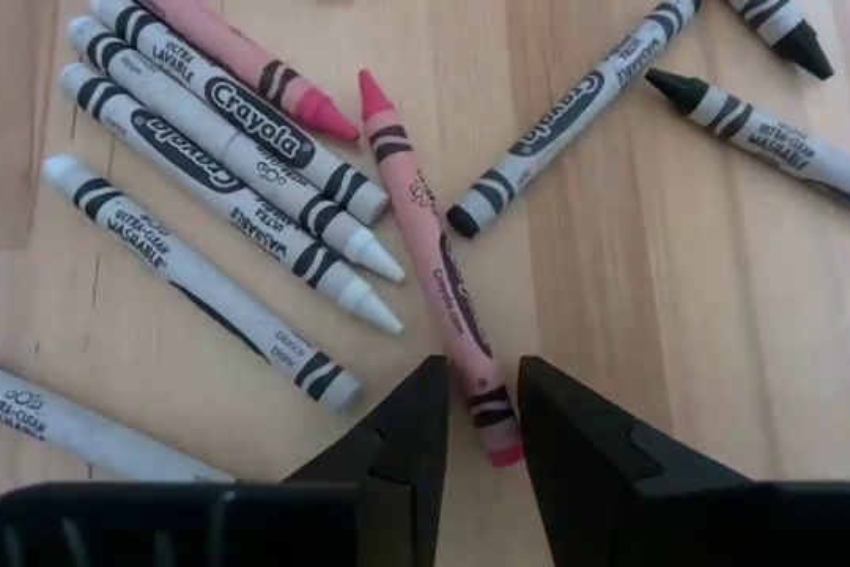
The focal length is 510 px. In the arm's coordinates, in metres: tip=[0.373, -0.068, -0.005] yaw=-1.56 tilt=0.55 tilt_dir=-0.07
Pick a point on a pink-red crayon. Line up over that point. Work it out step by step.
Pink-red crayon: at (441, 270)
Going straight down, the gripper lands at: (489, 372)
Error right in the picture ≈ -0.011 m
Error up in the picture ≈ 0.022 m
Picture right, in the arm's axes = (cos(yaw), sin(yaw)) = (cos(-1.56), sin(-1.56)) = (0.011, -1.000)
Picture up, in the arm's axes = (-sin(yaw), cos(yaw)) = (1.000, 0.011)
Move = error right × picture right + error up × picture up = -0.011 × (0.011, -1.000) + 0.022 × (1.000, 0.011) = (0.022, 0.011) m
New position = tip + move = (0.373, -0.068) + (0.022, 0.011) = (0.395, -0.057) m
Distance to move = √(0.022² + 0.011²) = 0.025 m
Lined up to begin with (within 0.02 m)? 0.025 ≥ 0.02, so no
